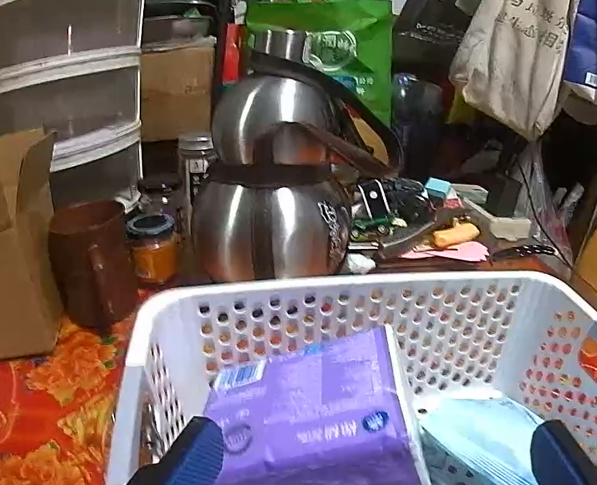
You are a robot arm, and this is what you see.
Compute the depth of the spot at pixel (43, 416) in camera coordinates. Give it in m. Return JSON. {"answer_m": 0.294}
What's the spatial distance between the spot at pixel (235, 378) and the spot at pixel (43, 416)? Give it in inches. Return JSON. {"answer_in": 8.1}
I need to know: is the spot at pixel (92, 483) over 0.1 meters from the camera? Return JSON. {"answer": true}
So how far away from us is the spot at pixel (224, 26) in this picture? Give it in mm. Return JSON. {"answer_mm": 868}
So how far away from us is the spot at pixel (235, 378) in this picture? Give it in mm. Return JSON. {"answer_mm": 248}
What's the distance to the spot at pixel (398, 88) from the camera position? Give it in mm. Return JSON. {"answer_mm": 1064}
